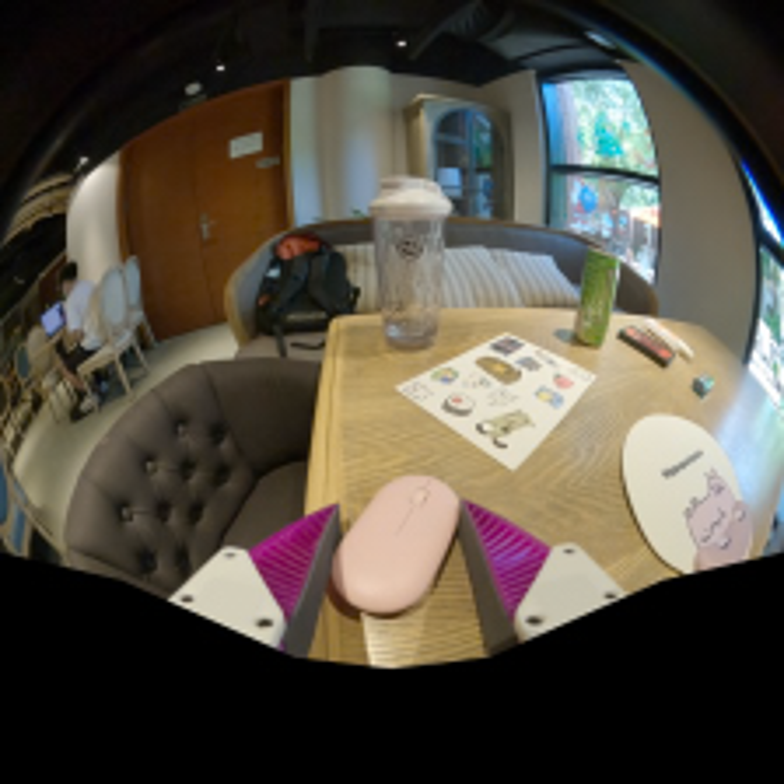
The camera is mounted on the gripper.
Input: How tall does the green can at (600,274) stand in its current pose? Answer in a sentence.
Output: It stands 13.6 centimetres high.
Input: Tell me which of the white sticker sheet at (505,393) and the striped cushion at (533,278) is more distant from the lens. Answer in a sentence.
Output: It would be the striped cushion.
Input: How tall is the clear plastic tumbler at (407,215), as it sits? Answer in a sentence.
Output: It stands 20.7 centimetres high.
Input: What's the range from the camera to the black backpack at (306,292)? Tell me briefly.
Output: Roughly 104.5 centimetres from the viewpoint.
